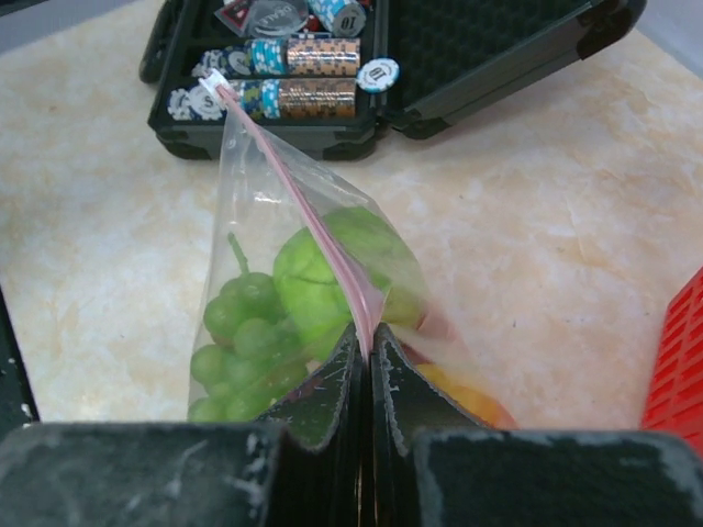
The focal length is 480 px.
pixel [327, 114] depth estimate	0.428 m
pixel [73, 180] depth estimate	0.489 m
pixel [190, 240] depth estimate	0.446 m
